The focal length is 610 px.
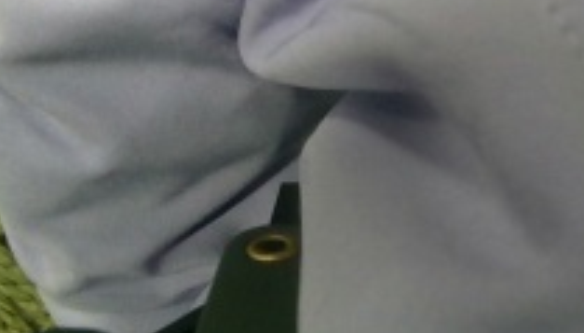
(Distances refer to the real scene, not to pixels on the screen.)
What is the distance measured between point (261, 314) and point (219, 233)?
33 mm

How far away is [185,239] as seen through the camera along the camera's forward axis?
0.105 metres

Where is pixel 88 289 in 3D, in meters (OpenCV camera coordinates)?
(-0.033, 0.020, 0.107)

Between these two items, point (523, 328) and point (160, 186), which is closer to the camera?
point (523, 328)

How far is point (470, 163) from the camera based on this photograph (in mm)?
62

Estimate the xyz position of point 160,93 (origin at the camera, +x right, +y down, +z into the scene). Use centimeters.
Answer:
(-1.9, -1.1, 9.0)

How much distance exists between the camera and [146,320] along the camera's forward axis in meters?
0.109

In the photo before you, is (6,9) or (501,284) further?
(6,9)

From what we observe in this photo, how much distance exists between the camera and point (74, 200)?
97 mm

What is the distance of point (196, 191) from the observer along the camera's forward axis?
0.326 ft

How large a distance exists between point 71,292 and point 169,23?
0.049 metres

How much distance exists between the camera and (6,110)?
0.316 ft

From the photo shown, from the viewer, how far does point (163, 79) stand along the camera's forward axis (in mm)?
89

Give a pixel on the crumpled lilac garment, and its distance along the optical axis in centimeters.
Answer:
[448,71], 6.0 centimeters

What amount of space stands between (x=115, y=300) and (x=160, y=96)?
39mm

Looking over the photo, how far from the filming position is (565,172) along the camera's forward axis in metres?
0.058

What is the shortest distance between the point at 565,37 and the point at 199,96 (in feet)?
0.170

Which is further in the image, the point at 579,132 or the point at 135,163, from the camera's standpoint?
the point at 135,163
